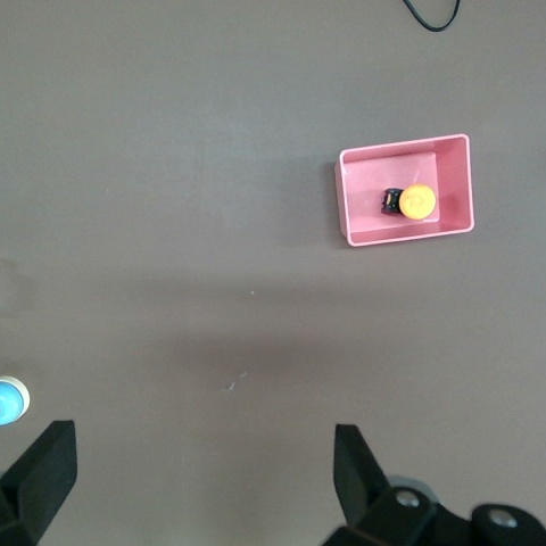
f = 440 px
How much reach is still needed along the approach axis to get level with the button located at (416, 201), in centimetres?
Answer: 32.6 centimetres
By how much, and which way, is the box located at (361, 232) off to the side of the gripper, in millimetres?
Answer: right 172 millimetres
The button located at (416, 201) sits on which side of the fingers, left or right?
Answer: right
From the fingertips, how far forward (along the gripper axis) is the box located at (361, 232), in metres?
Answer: 0.409 metres
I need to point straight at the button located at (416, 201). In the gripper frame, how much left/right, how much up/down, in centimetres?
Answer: right 20.8 centimetres / up 10.2 centimetres
